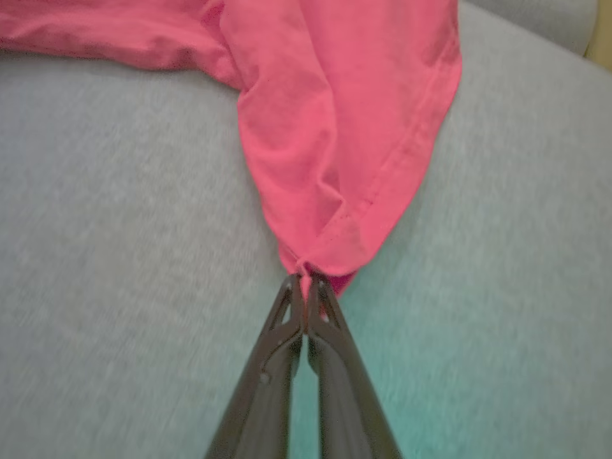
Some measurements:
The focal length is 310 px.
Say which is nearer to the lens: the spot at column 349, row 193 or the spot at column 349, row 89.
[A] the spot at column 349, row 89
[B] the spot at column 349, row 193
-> B
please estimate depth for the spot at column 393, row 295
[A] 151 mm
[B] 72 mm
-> A
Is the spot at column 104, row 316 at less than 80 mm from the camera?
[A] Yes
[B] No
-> B
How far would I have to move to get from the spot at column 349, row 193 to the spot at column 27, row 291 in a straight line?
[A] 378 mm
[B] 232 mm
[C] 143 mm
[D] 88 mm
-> C
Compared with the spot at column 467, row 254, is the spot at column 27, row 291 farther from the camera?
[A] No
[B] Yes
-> A
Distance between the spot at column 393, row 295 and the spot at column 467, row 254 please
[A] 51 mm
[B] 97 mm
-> A
